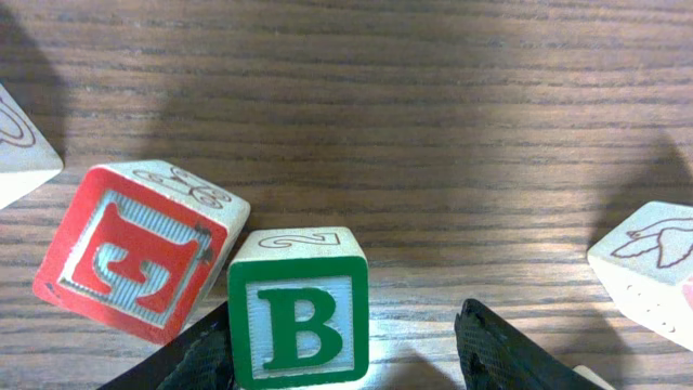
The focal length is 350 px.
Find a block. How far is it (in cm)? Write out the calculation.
Position in the image: (299, 267)
Opposite edges: (230, 310), (367, 305)
Apparent span = √((367 − 230)² + (310 − 305)²) = 137 px
Physical span ≈ 2.9 cm
Depth = focal length × physical span / apparent span = 350 × 2.9 / 137 = 7.4 cm
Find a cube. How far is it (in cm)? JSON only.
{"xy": [29, 160], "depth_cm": 8.2}
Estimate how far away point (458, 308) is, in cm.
11.3
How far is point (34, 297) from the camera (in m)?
0.096
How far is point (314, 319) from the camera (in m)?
0.075
